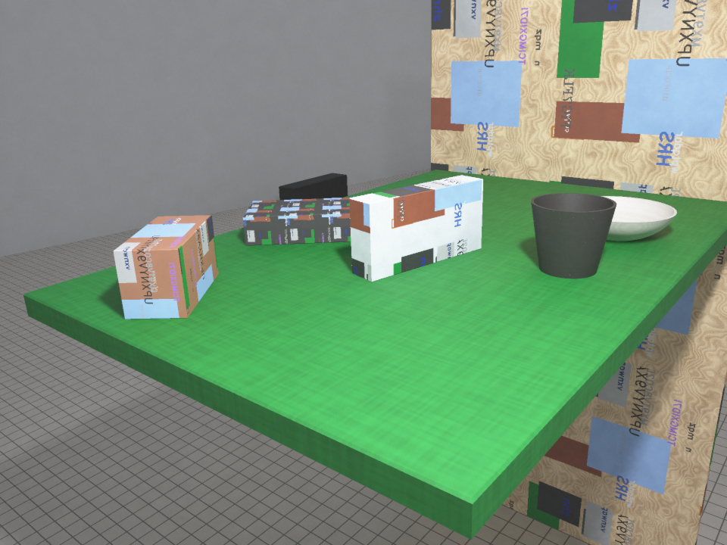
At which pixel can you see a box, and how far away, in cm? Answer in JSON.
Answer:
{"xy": [415, 225], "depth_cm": 73.1}

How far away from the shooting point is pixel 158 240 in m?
0.638

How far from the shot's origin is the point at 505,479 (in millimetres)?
402

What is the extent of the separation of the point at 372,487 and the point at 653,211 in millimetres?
632

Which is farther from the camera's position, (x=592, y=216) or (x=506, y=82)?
(x=506, y=82)

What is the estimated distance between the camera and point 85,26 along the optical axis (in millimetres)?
3414

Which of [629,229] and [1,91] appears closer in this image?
[629,229]

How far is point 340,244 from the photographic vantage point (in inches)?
33.43

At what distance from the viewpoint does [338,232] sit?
85.5 centimetres

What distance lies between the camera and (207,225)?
70.9 centimetres

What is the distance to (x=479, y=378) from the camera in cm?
50.2

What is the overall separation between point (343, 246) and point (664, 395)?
0.701 meters

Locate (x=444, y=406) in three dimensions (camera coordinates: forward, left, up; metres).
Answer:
(0.465, -0.060, -0.098)

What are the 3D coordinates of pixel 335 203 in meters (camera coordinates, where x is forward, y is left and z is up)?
(0.896, 0.039, 0.097)

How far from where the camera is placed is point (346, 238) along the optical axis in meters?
0.858

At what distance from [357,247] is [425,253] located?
0.291 ft

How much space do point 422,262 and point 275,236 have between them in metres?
0.217

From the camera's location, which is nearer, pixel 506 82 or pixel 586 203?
pixel 586 203
